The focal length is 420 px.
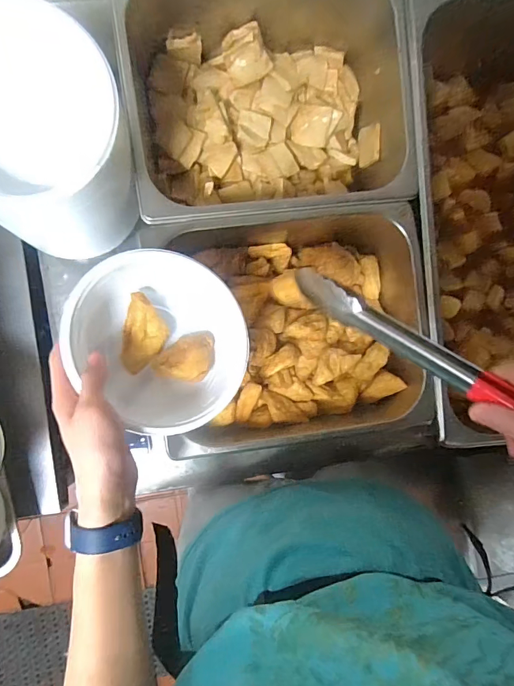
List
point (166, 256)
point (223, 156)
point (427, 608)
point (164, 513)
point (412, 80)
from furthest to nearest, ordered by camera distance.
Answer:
point (164, 513) > point (223, 156) > point (412, 80) > point (166, 256) > point (427, 608)

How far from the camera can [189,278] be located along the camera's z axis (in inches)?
17.12

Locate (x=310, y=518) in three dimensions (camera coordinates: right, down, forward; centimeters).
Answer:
(5.4, 17.9, 41.6)

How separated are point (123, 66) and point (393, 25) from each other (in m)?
0.309

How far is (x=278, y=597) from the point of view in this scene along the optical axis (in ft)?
1.127

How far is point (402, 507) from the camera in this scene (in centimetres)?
46.1

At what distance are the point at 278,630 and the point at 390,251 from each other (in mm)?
466

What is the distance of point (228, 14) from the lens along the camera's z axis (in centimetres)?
57.5

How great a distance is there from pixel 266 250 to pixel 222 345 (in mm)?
162

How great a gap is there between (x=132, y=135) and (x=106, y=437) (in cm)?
32.9

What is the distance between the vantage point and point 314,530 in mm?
399

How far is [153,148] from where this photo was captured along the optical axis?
573mm

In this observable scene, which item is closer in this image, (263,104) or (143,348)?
(143,348)

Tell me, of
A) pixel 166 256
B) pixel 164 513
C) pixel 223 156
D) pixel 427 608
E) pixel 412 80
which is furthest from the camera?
pixel 164 513

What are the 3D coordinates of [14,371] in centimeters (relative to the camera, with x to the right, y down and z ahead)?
(-37.1, 4.4, 63.0)

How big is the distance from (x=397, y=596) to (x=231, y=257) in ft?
1.313

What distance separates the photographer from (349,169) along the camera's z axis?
2.083ft

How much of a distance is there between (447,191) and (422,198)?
0.174 metres

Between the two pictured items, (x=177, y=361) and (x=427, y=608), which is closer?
(x=427, y=608)

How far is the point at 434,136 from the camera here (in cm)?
67.5

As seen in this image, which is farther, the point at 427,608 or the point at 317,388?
the point at 317,388

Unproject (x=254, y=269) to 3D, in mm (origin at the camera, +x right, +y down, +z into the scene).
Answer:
(-4, -91, 547)

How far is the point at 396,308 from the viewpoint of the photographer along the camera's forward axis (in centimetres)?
57.5
